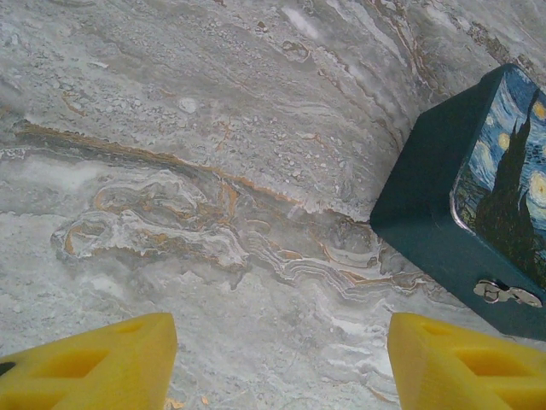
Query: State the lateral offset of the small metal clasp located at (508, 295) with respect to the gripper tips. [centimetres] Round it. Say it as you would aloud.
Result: Fifteen centimetres right
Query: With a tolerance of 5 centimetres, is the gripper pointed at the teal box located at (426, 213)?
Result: No
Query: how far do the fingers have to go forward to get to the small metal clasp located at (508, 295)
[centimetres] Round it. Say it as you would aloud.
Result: Ten centimetres
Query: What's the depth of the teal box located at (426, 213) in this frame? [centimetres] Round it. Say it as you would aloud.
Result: Nineteen centimetres
